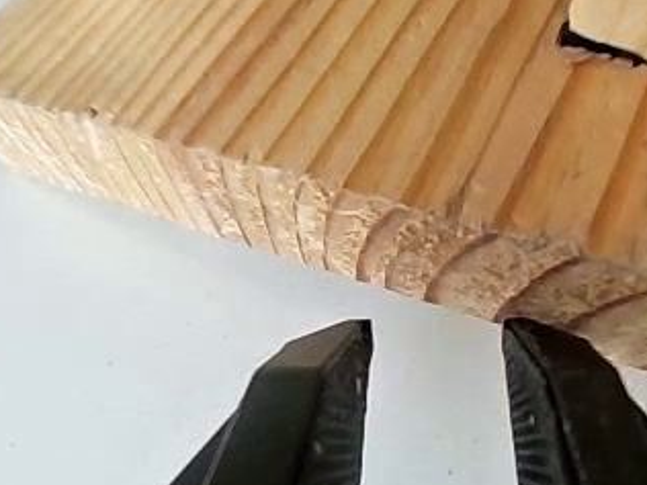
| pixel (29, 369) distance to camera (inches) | 5.2 |
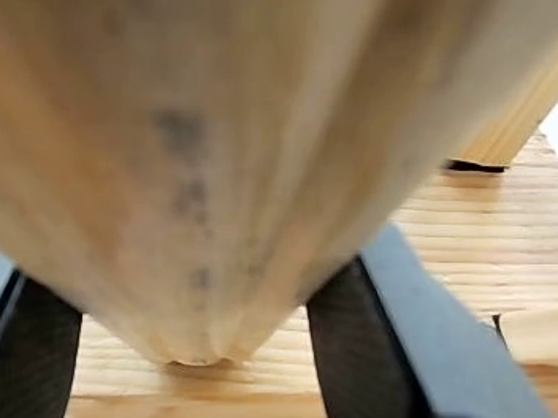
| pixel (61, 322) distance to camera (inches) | 3.1 |
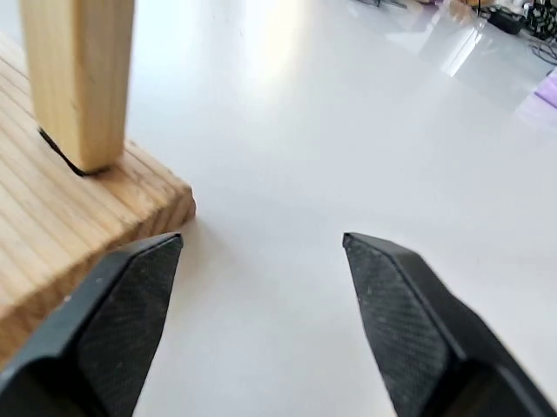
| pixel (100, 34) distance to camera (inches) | 3.3 |
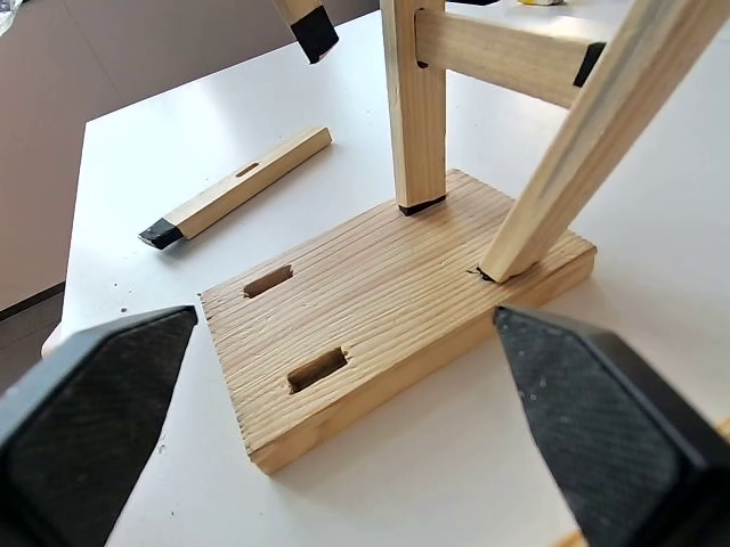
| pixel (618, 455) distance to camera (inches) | 2.2 |
